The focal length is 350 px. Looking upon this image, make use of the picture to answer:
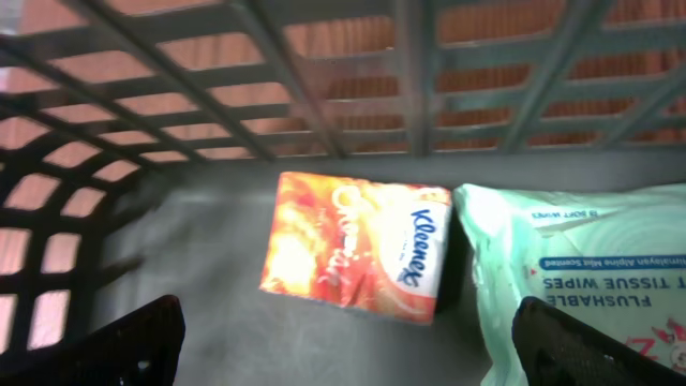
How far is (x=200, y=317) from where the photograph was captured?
17.9 centimetres

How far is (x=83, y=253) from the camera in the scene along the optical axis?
0.18 metres

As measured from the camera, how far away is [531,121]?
121 mm

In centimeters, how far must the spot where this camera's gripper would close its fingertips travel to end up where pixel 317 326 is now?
7.7

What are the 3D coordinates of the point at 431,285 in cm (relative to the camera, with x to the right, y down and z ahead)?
(3.2, 3.5, 13.2)

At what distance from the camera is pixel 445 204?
0.14 metres

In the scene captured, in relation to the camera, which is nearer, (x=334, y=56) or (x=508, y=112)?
(x=334, y=56)

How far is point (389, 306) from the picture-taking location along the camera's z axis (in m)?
0.13

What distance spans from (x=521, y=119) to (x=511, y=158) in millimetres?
32

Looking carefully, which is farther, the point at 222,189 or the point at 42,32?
the point at 222,189

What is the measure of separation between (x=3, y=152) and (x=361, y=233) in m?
0.15

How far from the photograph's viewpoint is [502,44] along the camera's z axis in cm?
8.4

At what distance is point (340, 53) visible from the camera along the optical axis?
0.09 meters

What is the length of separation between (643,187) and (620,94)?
0.187 ft

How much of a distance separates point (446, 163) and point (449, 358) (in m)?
0.09

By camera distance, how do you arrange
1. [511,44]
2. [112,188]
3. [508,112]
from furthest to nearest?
[112,188] → [508,112] → [511,44]

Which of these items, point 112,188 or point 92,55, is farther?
point 112,188

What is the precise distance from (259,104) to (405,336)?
0.379 feet

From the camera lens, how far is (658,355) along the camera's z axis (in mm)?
109

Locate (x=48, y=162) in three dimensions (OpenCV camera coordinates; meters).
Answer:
(-0.132, -0.014, 0.153)

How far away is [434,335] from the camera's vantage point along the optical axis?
0.501ft

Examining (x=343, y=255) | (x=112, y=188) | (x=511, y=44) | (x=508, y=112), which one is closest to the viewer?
(x=511, y=44)

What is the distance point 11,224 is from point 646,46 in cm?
23.8

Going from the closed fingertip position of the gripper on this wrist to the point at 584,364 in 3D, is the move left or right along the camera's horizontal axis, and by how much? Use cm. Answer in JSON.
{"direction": "right", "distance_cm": 4.9}

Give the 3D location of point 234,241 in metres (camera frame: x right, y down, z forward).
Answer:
(-0.058, 0.025, 0.182)

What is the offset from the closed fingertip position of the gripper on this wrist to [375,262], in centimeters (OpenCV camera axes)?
(1.3, -0.7, 4.2)

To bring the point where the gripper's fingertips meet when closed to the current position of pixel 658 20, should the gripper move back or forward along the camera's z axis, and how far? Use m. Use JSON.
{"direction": "back", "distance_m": 0.020}
